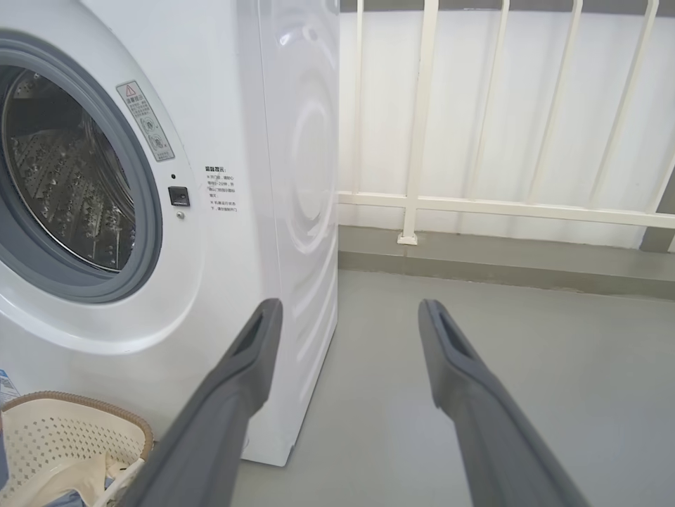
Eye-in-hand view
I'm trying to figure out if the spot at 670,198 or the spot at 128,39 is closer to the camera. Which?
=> the spot at 128,39
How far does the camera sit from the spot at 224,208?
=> approximately 0.355 m
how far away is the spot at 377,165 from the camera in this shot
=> approximately 1.177 m
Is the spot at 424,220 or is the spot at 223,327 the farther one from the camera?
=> the spot at 424,220
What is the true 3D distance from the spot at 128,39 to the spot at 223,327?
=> approximately 0.310 m
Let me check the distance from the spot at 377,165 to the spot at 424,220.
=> approximately 0.299 m
